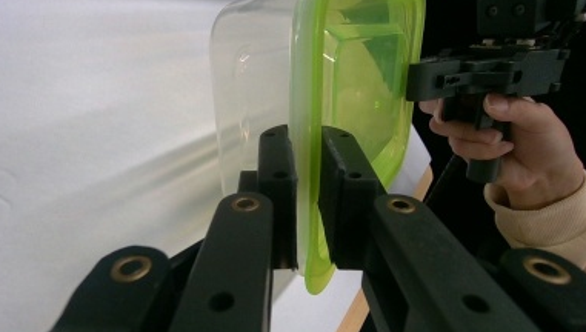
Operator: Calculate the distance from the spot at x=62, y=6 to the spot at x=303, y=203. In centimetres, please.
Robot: ~17.2 centimetres.
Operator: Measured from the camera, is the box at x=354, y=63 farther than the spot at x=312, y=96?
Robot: Yes.
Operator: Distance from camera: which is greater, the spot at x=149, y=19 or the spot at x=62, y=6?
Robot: The spot at x=149, y=19.
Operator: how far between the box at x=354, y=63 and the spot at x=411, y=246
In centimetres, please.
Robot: ~14.3 centimetres.
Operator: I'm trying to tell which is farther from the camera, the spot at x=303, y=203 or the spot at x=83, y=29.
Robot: The spot at x=83, y=29.
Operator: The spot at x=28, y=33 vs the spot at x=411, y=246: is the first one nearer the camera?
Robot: No.
